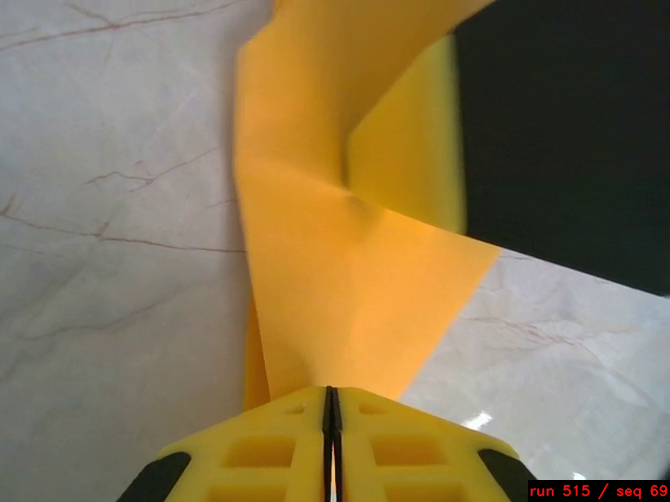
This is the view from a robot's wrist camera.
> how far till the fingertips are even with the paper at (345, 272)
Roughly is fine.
28mm
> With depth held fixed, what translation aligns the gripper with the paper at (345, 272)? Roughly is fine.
4mm right / 20mm up
